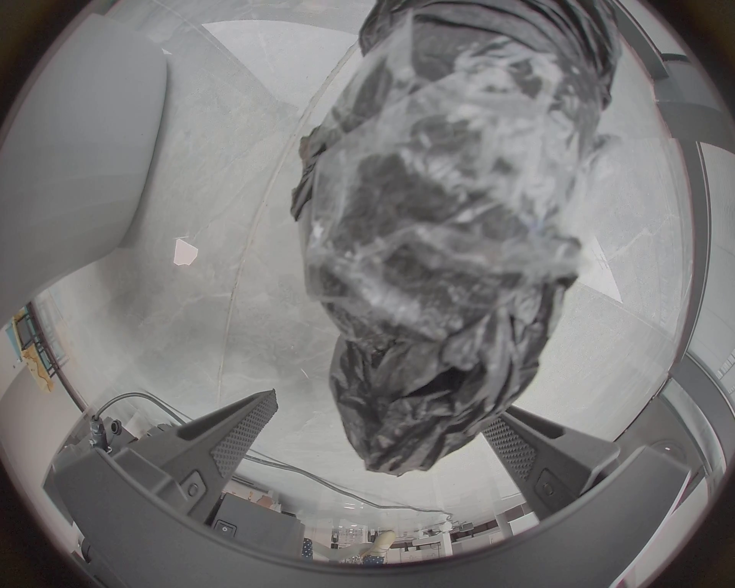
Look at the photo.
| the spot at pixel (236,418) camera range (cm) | 6 |
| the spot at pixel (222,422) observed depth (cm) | 5 |
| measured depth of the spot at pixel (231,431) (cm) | 5 |
